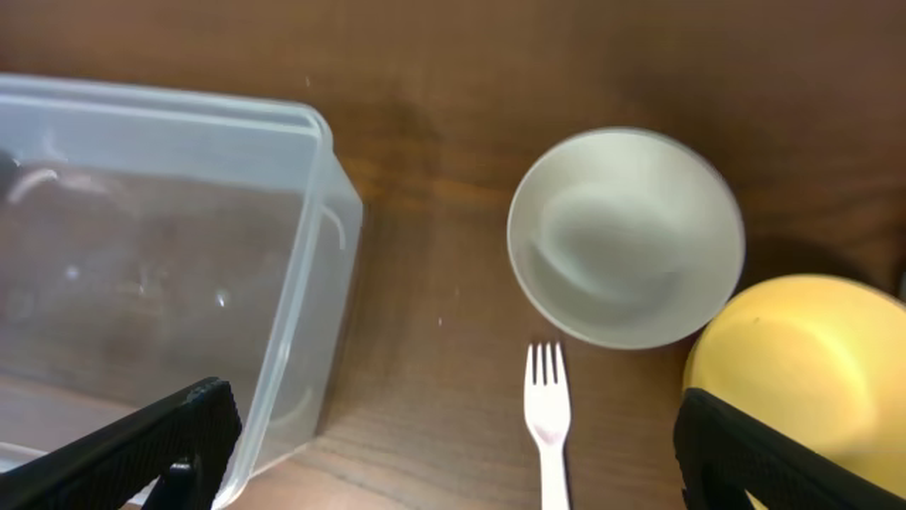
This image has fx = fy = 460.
From the middle of the image, which direction, right or left, should a sideways sweep go so that it reaches the border having never met the container located at <180, 206>?
right
One statement says the white bowl located at <627, 240> is right of the image centre; another says it is left. Which should be accepted, the second or the first?
the first
